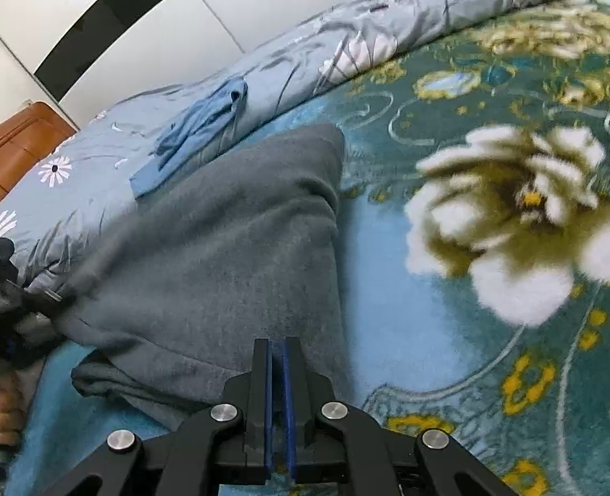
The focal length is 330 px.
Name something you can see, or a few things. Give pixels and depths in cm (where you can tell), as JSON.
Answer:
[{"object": "teal floral fleece blanket", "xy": [514, 217], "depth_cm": 15.3}, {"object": "pale blue flowered quilt", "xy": [327, 29]}, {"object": "crumpled light blue cloth", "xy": [198, 125], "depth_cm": 51.5}]

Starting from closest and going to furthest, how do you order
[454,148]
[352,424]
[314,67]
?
[352,424] → [454,148] → [314,67]

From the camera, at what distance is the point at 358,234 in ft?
0.70

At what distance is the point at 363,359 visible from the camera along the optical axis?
0.497 ft

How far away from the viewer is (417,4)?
38.5 centimetres

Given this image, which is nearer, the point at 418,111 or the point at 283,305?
the point at 283,305

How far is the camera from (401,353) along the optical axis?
0.469 feet

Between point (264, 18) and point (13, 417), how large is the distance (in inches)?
70.97

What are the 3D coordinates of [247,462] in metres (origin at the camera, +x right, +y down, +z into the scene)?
(-0.012, 0.049, 0.063)

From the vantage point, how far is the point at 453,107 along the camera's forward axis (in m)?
0.26

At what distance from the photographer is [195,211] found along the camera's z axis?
0.587ft

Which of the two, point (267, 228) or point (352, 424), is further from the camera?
point (267, 228)

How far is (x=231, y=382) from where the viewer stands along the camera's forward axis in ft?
0.31

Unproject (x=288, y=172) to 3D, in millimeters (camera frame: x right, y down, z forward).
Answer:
(-9, -43, 183)

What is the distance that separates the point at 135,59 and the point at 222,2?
560 millimetres

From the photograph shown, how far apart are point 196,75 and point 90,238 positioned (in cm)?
135.3

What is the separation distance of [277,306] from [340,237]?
89mm

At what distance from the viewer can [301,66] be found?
0.46 meters
